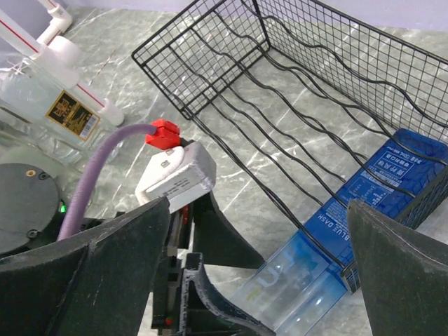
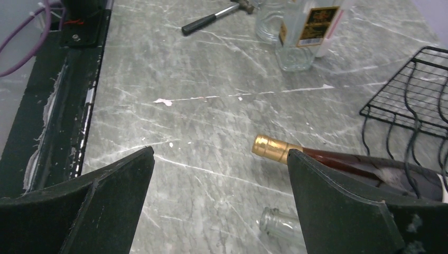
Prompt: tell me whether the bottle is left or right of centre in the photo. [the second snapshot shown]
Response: right

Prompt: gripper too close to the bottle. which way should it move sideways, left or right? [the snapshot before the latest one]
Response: right

